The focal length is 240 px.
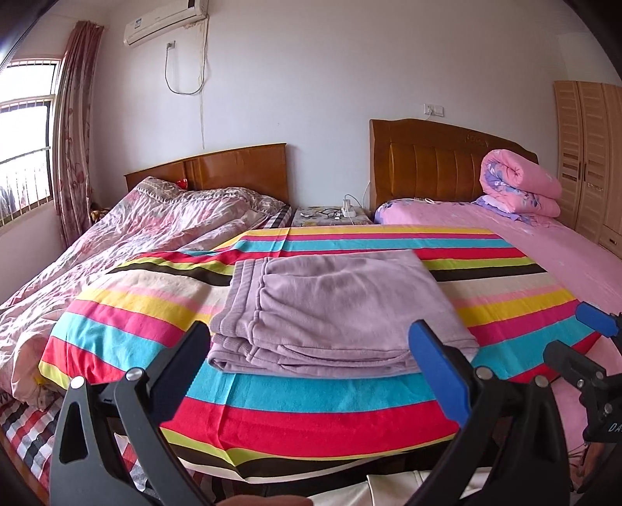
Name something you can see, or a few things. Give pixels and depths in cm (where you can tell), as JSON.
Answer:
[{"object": "nightstand", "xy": [315, 220]}, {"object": "wardrobe", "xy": [591, 156]}, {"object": "pink sheet", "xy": [544, 249]}, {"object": "crumpled floral quilt", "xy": [136, 238], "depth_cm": 120.6}, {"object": "striped blanket", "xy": [311, 405], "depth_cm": 22.0}]

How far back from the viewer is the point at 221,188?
5.377ft

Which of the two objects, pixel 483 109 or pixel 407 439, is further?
pixel 483 109

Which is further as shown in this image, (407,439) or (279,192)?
(279,192)

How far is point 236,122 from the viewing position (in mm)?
1568

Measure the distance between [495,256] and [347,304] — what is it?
0.485m

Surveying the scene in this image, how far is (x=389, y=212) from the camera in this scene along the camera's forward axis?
1.404 metres

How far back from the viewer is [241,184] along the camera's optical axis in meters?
1.726

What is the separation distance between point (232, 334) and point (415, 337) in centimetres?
20.9

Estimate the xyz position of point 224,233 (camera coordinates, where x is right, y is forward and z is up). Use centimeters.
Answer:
(-43.7, 116.5, 11.5)

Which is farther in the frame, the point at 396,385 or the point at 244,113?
the point at 244,113

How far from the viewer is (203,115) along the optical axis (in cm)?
153.1

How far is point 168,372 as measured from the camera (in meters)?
0.068

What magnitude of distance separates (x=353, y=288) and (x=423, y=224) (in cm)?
92.7

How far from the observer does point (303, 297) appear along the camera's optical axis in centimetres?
31.0

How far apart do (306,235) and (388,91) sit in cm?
153.5

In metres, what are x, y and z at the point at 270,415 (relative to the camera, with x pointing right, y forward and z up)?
(-0.041, 0.208, -0.166)

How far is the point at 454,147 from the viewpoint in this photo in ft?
4.819
